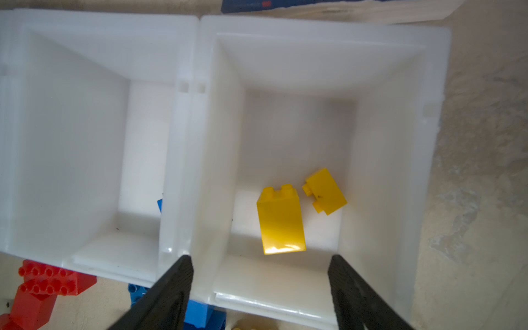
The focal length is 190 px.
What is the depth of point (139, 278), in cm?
15.1
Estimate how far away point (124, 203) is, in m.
0.192
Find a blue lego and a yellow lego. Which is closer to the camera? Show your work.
Blue lego: pixel (219, 319), depth ≈ 17.5 cm
Yellow lego: pixel (277, 204), depth ≈ 13.9 cm
Comparison: 13.9 < 17.5
Closer to the camera: yellow lego
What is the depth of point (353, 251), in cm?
13.6
